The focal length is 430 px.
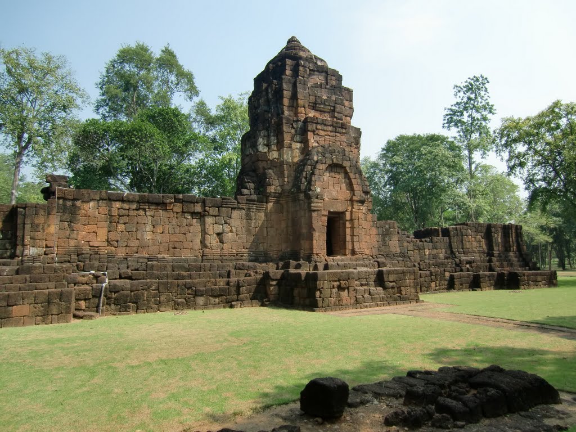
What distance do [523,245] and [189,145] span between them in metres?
20.2

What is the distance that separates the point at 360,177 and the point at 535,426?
12264mm

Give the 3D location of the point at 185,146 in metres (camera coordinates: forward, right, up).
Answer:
(27.25, -6.48, 4.39)

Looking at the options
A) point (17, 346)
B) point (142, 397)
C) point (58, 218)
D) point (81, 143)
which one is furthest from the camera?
point (81, 143)

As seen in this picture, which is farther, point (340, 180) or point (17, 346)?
point (340, 180)

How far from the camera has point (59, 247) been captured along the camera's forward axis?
11.6 m

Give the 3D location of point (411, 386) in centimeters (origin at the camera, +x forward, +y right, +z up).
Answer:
(430, 123, -170)

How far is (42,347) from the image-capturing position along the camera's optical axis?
6.60 m

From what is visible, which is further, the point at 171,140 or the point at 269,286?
the point at 171,140

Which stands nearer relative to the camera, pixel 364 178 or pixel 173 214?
pixel 173 214

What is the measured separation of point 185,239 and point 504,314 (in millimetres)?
9072

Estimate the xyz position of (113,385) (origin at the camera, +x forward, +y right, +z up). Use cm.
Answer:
(473, -191, -185)

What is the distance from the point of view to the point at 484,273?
62.0ft

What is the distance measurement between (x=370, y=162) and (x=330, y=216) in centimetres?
2489

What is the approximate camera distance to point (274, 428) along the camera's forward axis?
3377mm

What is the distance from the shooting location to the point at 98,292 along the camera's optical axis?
1045cm

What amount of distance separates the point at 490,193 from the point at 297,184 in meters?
29.0

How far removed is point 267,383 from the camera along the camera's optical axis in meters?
4.78

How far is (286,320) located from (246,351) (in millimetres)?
3238

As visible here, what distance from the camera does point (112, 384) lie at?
15.6 ft

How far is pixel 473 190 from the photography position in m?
33.4

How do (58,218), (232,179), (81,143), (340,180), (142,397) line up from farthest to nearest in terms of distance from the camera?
(232,179), (81,143), (340,180), (58,218), (142,397)

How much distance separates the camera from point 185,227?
13.5 metres
